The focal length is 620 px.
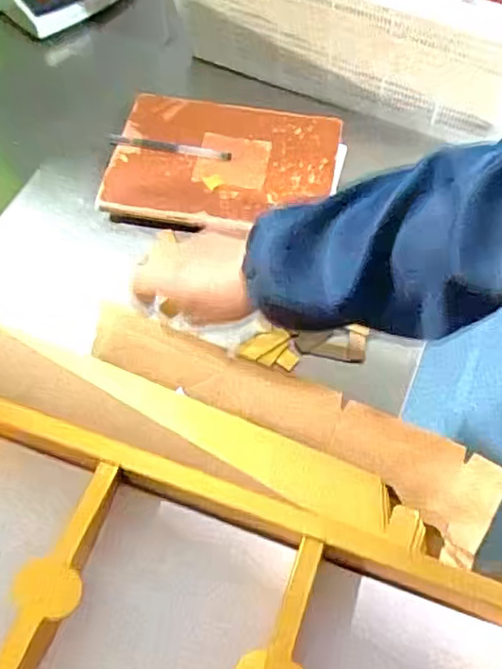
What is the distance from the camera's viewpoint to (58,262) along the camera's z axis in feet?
2.223

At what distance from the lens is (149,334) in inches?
22.18

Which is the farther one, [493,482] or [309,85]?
[309,85]

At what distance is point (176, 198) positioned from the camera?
0.666 m

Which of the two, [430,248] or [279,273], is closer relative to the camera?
[430,248]

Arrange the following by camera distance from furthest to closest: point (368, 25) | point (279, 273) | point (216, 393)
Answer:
1. point (368, 25)
2. point (216, 393)
3. point (279, 273)

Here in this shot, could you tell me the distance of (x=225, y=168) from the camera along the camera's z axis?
68.7 cm

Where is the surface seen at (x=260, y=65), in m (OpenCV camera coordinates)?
(0.013, -0.345, 0.774)

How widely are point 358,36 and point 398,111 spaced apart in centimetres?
10.7

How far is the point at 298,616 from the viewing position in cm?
39.0

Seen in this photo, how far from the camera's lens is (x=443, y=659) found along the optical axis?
1.354 feet

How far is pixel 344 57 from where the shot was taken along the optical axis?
2.279 ft

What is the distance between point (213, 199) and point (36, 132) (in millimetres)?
433

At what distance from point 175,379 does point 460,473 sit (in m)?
0.252

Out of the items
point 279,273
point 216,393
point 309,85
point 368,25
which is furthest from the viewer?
point 309,85

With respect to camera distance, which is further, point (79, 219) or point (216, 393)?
point (79, 219)

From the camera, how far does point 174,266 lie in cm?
66.3

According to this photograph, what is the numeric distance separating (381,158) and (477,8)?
0.321m

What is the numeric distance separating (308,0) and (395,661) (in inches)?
24.25

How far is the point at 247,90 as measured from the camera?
0.821 meters

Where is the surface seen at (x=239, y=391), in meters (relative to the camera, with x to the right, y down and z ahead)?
(-0.010, 0.048, 0.536)

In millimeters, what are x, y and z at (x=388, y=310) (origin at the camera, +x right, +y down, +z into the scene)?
(89, -16, 399)

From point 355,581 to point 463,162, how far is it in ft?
0.934
